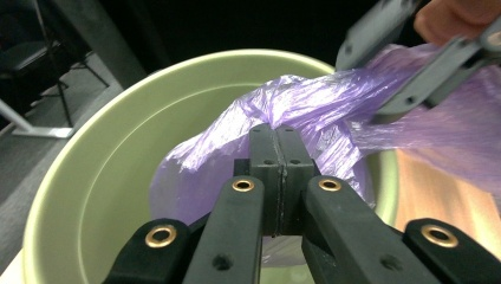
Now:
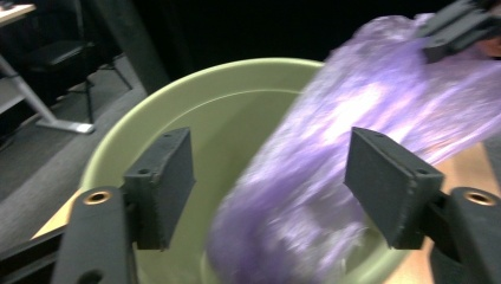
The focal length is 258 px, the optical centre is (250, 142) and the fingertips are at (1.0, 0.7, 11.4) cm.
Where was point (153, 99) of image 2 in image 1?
[108, 111]
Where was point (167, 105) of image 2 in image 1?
[125, 115]
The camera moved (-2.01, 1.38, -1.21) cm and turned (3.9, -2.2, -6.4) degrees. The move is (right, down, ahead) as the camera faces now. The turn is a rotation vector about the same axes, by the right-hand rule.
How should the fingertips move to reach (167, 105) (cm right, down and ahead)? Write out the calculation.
Match in image 1: (125, 115)
Lens distortion: small
Corrected for the turn = (125, 115) rotated by (-3.9, 2.2, 6.4) degrees = (140, 120)
Disparity in x = 140 − 167 = -27 px
Pixels from centre = 140 − 250 = -110 px
Depth = (focal length × move right − pixels from centre × move ahead) ÷ disparity = (258 × (-2.01) − (-110) × (-1.21)) ÷ (-27) = (-518.58 − 133.1) ÷ (-27) = -651.68 ÷ (-27) = 24.1 cm
Right of the camera = (x − centre x) × depth ÷ focal length = (167 − 250) × 24.1 ÷ 258 = -7.8 cm
Down from the camera = (y − centre y) × depth ÷ focal length = (105 − 142) × 24.1 ÷ 258 = -3.5 cm
From the fingertips = (right, down, depth) − fingertips = (-7.8, -3.5, 24.1) − (1.0, 0.7, 11.4) = (-8.8, -4.2, 12.7) cm
Between the fingers? no
